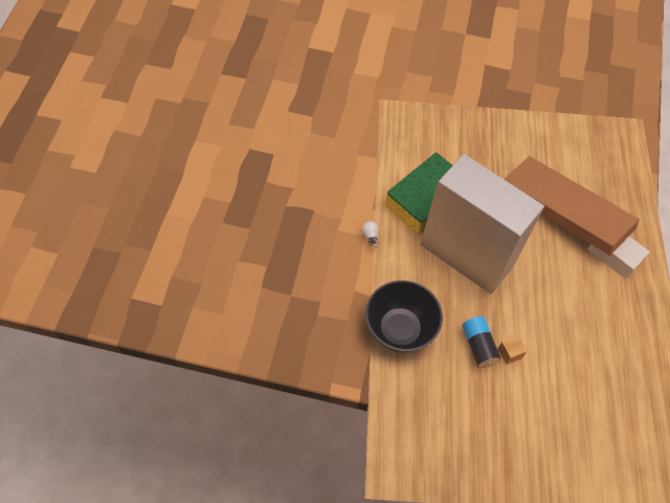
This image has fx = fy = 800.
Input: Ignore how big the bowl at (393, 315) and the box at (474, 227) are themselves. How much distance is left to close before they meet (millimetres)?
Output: approx. 72 millimetres
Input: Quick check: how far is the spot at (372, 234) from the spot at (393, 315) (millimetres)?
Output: approx. 124 millimetres
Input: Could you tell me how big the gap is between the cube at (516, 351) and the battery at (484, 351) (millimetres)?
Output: approx. 8 millimetres
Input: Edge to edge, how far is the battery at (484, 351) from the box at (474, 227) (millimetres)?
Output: approx. 48 millimetres
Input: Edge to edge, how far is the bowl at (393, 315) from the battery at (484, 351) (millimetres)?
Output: approx. 35 millimetres
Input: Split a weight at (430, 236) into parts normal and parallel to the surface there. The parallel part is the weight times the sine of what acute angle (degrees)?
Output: approx. 90°
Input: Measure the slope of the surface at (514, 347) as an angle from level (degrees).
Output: approx. 0°
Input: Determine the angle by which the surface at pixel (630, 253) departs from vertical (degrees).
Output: approx. 90°
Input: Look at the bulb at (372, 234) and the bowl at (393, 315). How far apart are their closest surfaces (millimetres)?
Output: approx. 75 millimetres
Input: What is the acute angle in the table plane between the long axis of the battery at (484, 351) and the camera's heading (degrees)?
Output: approx. 20°
